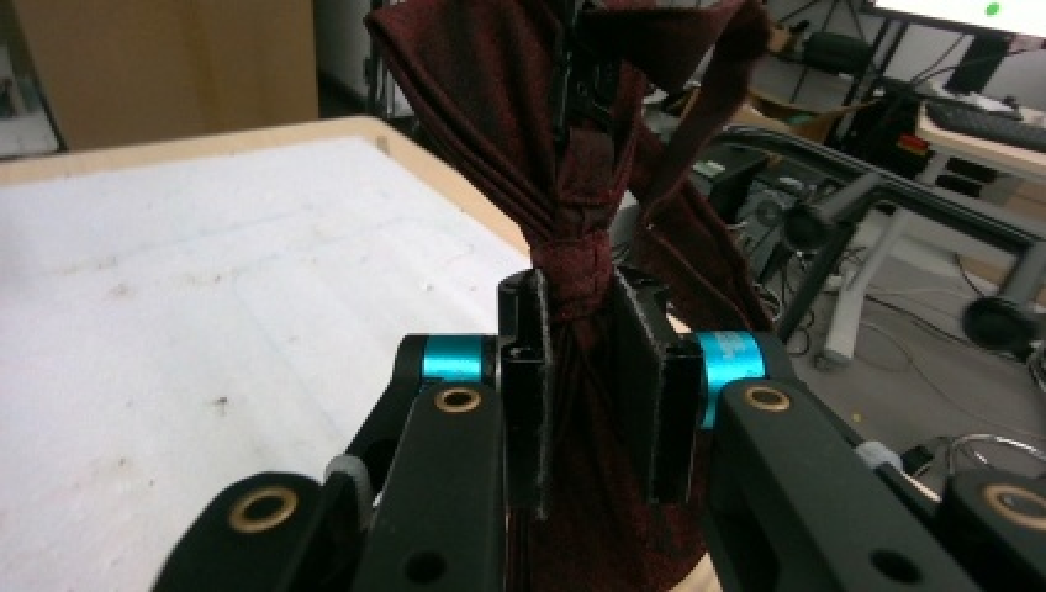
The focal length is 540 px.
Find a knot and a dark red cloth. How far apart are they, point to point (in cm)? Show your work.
Knot: at (571, 260), depth ≈ 10.2 cm
Dark red cloth: at (467, 48), depth ≈ 9.4 cm
Gap in the image plane ≈ 4.2 cm
Depth gap = 10.2 - 9.4 = 0.8 cm
Straight-line distance = √(gap in the image plane² + depth gap²) = √(4.2² + 0.8²) = 4.3 cm
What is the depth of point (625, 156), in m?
0.101
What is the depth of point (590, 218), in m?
0.101
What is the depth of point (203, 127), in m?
1.677
